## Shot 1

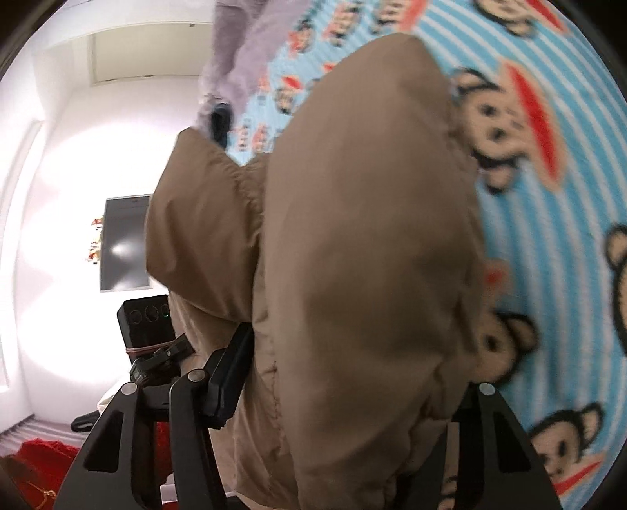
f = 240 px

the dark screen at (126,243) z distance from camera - 134 centimeters.
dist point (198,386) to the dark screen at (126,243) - 177 centimeters.
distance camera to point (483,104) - 8 centimeters.
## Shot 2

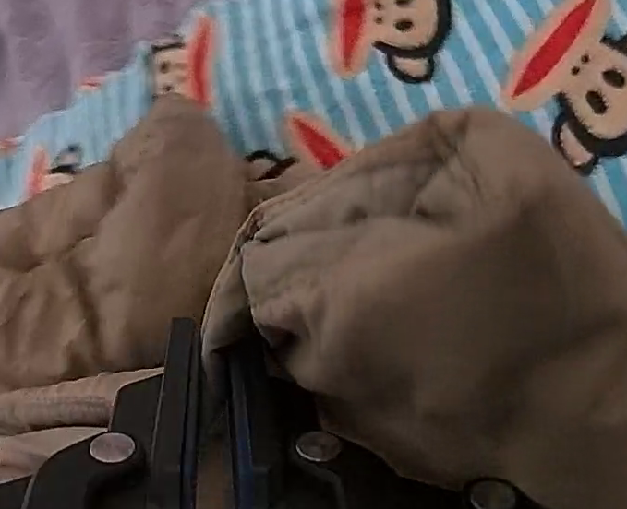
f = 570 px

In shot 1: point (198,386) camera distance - 8 centimeters.
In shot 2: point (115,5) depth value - 41 centimeters.
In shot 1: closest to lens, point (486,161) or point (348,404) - Point (348,404).
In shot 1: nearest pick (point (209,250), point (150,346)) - Point (209,250).
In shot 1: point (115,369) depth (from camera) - 113 centimeters.
